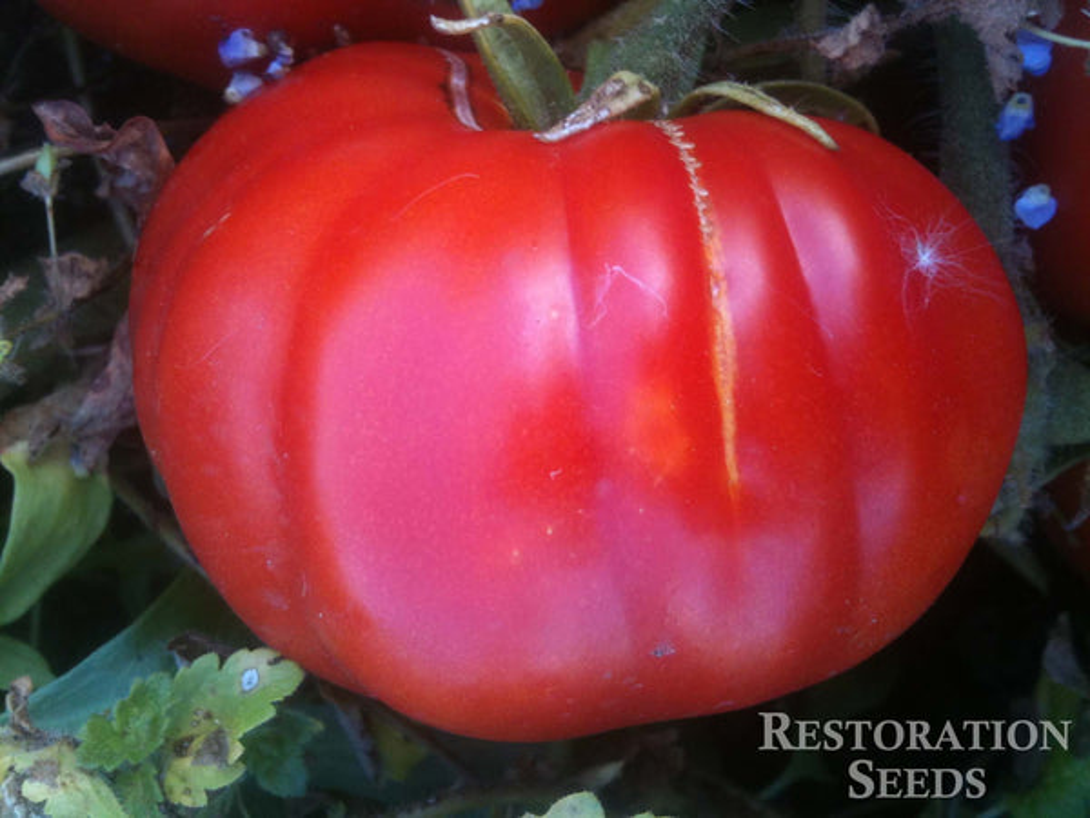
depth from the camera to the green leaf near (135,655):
28.9 centimeters
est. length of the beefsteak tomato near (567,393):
10.1 centimeters
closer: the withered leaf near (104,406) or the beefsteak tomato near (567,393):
the beefsteak tomato
